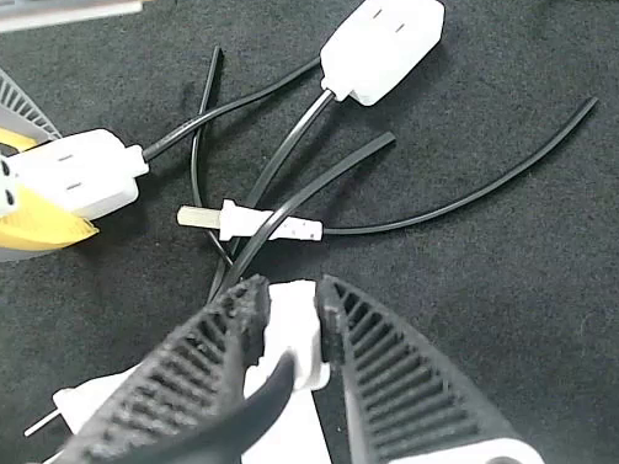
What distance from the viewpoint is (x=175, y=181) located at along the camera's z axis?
0.765ft

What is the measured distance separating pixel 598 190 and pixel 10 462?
0.780 ft

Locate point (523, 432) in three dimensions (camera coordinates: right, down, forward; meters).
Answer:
(0.072, 0.067, 0.187)

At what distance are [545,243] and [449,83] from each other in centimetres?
7.8

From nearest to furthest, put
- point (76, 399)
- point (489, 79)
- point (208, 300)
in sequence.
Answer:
point (76, 399) < point (208, 300) < point (489, 79)

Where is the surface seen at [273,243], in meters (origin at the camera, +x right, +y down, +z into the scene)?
(-0.014, 0.004, 0.219)

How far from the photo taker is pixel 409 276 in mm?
209

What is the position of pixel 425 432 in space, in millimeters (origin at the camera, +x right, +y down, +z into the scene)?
(18, 31, 87)

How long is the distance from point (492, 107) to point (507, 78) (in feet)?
0.053

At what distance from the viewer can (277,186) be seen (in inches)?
8.94

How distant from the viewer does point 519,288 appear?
0.667ft

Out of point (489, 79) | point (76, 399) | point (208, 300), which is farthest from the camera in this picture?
point (489, 79)

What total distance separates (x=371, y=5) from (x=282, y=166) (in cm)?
7.7

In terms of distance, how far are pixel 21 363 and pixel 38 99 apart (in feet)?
0.380

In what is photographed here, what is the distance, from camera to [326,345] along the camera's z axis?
122 millimetres

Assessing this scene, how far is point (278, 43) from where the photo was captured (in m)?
0.251

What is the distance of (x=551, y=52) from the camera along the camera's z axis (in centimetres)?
23.5

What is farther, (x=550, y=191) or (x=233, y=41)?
(x=233, y=41)

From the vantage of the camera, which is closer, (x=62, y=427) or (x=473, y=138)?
(x=62, y=427)

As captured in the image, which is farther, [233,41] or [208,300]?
[233,41]

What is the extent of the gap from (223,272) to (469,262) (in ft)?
0.307

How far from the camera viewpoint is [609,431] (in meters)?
0.185

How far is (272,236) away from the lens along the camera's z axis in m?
0.212
